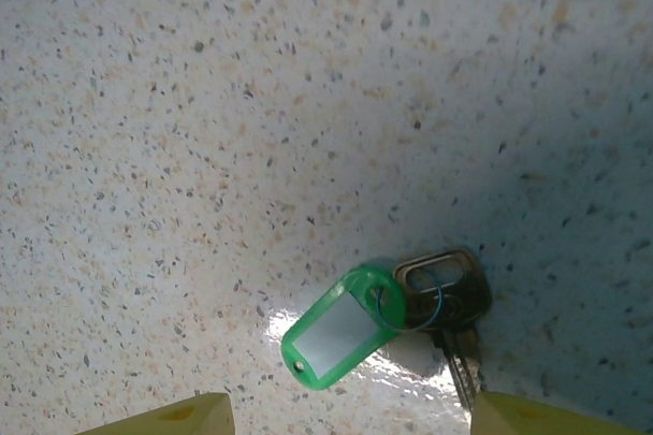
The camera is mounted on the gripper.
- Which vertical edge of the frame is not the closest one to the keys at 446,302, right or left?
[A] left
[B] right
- A
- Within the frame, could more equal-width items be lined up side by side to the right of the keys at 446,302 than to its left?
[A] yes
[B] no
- B
